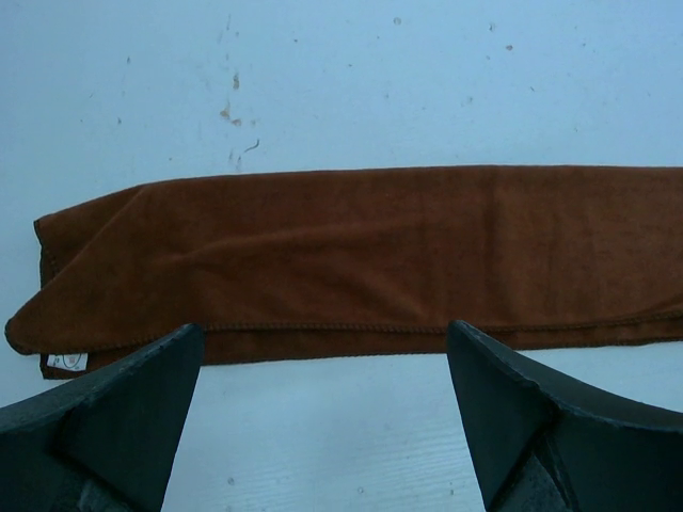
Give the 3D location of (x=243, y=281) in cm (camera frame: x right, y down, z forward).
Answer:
(-8.0, 1.7, 31.8)

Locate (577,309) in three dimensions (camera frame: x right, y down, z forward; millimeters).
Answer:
(179, 39, 322)

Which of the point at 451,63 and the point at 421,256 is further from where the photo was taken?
the point at 451,63

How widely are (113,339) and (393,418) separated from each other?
0.214m

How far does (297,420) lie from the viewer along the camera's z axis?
11.96 inches

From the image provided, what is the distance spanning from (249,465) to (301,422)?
0.047 metres

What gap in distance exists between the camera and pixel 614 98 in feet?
1.233

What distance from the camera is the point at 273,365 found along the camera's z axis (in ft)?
1.026

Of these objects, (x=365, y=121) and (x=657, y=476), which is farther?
(x=365, y=121)

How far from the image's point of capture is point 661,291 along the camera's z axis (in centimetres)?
32.8

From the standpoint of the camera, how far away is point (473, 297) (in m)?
0.322

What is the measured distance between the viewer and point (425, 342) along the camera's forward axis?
31.5 centimetres

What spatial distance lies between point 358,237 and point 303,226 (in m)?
0.044

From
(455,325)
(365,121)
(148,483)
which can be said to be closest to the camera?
(148,483)

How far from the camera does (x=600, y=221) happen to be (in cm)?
34.1

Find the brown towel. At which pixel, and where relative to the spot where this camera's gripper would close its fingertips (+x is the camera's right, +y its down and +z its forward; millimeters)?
(363,256), offset (20, -27, 178)

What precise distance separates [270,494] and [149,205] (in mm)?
236

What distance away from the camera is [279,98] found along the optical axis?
36.9 cm
